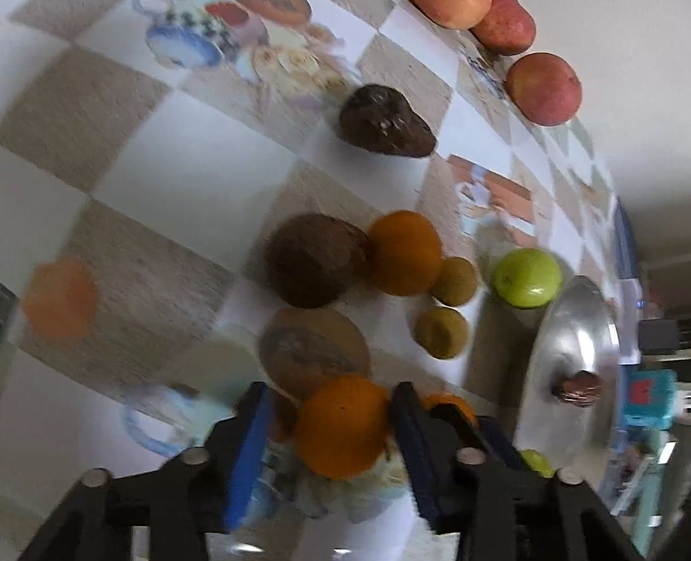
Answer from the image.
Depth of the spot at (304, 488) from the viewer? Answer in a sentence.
The spot at (304, 488) has a depth from the camera of 12.5 cm.
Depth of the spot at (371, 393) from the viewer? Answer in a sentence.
The spot at (371, 393) has a depth from the camera of 11.7 cm.
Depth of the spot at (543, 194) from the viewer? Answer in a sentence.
The spot at (543, 194) has a depth from the camera of 25.3 cm.
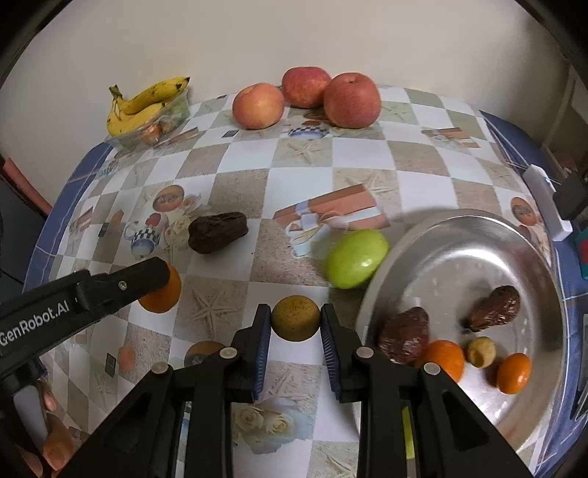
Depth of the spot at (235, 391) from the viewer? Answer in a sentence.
The spot at (235, 391) has a depth from the camera of 6.5 cm.
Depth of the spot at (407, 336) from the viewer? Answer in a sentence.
The spot at (407, 336) has a depth from the camera of 12.1 cm.
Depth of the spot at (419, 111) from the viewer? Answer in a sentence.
The spot at (419, 111) has a depth from the camera of 26.2 cm.
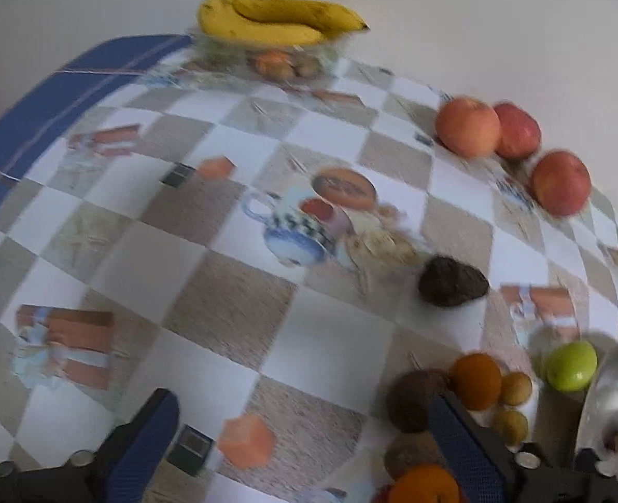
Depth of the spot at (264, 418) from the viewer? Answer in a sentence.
The spot at (264, 418) has a depth from the camera of 15.2 cm.
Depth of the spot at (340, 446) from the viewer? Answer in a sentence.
The spot at (340, 446) has a depth from the camera of 14.8 cm.
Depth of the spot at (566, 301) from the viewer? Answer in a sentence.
The spot at (566, 301) has a depth from the camera of 21.8 cm.
